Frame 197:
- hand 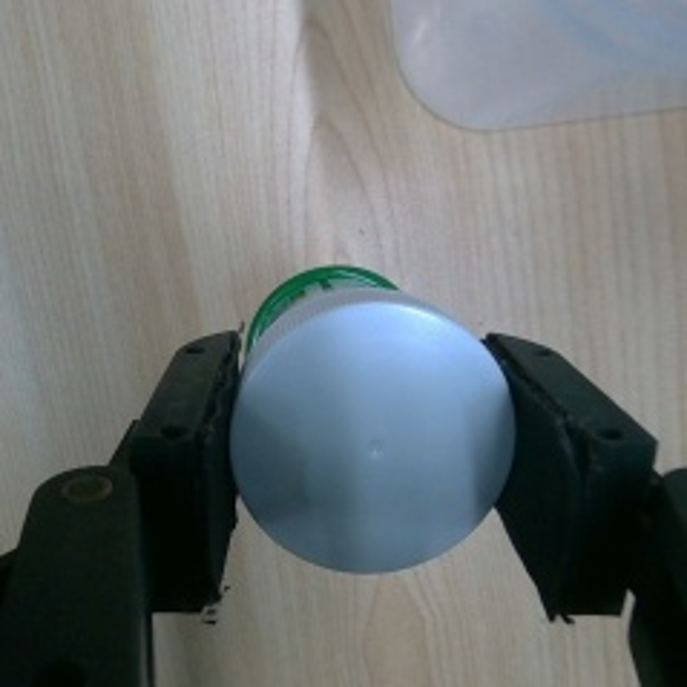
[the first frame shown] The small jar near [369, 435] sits 3.4 inches from the camera.
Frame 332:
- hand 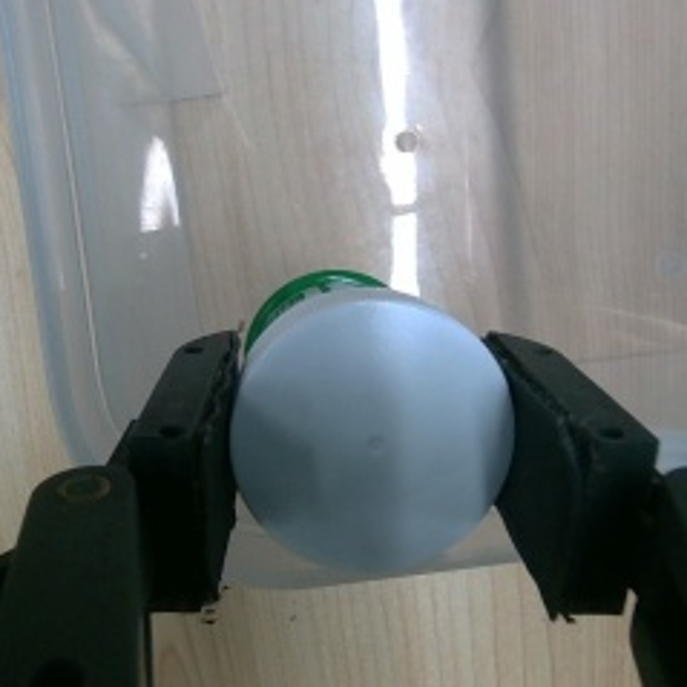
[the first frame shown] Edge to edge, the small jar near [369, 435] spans 1.6 inches.
